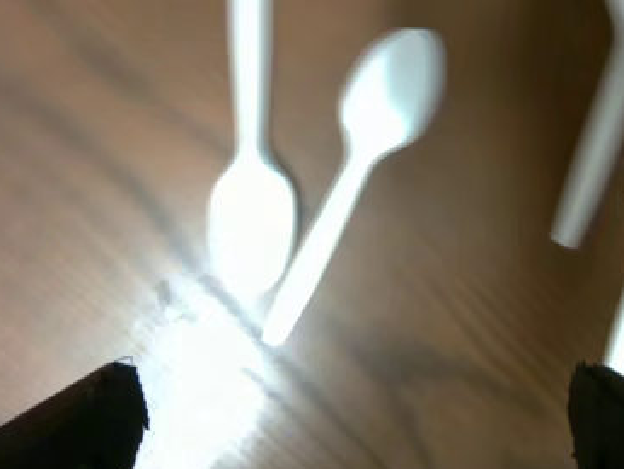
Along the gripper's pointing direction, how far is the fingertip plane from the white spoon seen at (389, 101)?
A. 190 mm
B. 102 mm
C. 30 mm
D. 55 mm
A. 190 mm
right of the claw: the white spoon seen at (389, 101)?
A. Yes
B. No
A. Yes
